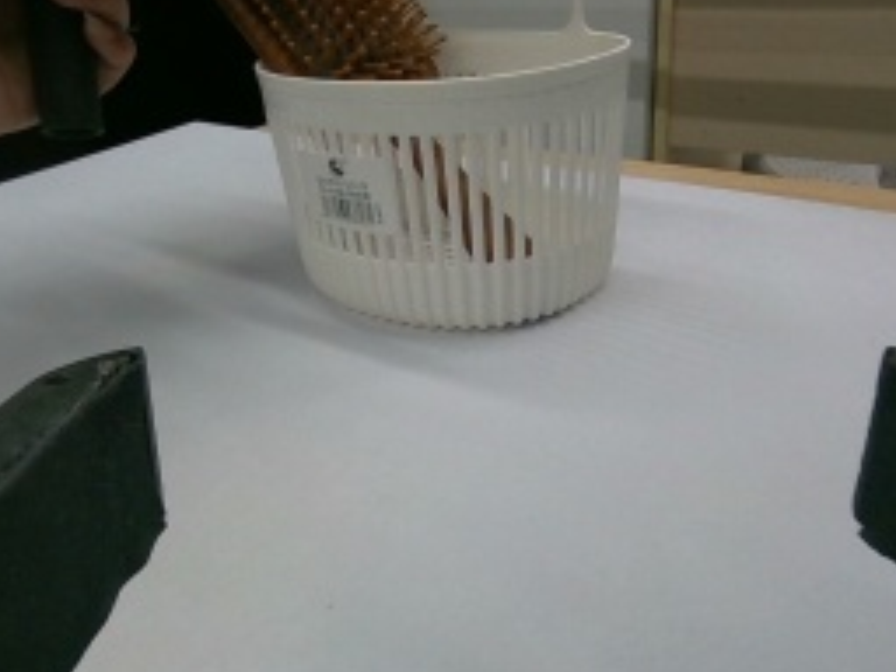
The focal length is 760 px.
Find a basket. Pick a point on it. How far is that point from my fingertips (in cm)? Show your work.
Where the fingertips would meet: at (499, 386), depth ≈ 11.2 cm
Basket: at (470, 208), depth ≈ 28.4 cm
Ahead = object depth − fingertip depth = 28.4 − 11.2 = 17.2 cm
Right of the fingertips ≈ 0.3 cm
Down from the fingertips ≈ -5.4 cm
Straight-line distance = √(ahead² + right² + down²) = √(17.2² + 0.3² + (-5.4)²) = 18.0 cm
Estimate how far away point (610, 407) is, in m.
0.259
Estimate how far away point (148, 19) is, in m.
1.023
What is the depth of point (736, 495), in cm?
21.7
